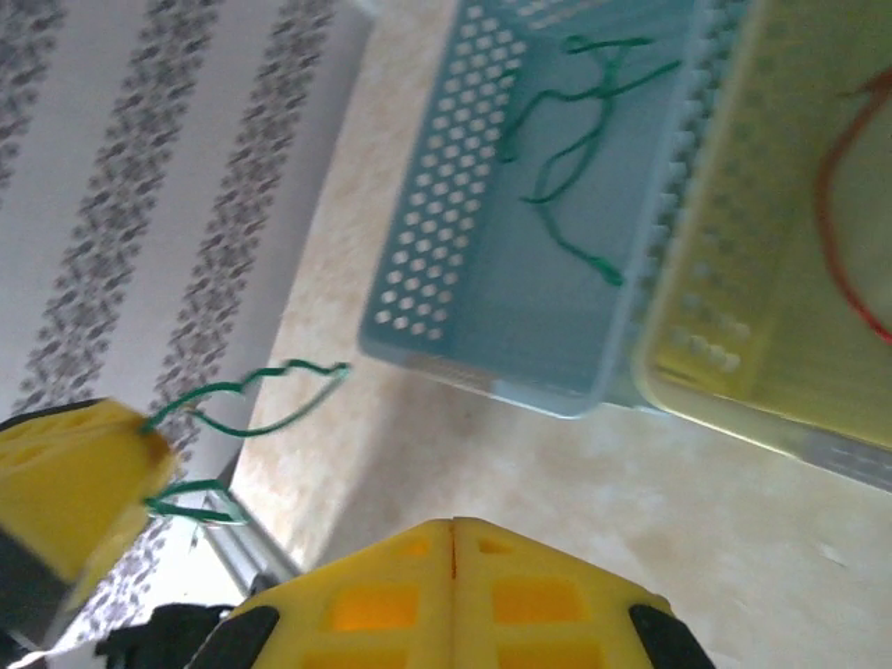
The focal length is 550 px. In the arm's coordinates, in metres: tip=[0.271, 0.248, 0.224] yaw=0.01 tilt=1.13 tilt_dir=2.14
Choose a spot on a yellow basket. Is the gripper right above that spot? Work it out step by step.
Yellow basket: at (754, 349)
Going straight down, the gripper lands at: (833, 565)
Error right in the picture ≈ -0.005 m
Error up in the picture ≈ 0.094 m
Picture right, in the arm's axes = (cos(yaw), sin(yaw)) = (cos(0.01), sin(0.01)) = (1.000, 0.010)
Picture up, in the arm's axes = (-sin(yaw), cos(yaw)) = (-0.010, 1.000)
Move = error right × picture right + error up × picture up = -0.005 × (1.000, 0.010) + 0.094 × (-0.010, 1.000) = (-0.006, 0.094) m
New position = tip + move = (0.271, 0.248) + (-0.006, 0.094) = (0.265, 0.342) m
Length of the move = √((-0.006)² + 0.094²) = 0.094 m
Lined up (within 0.02 m)? 0.094 ≥ 0.02, so no
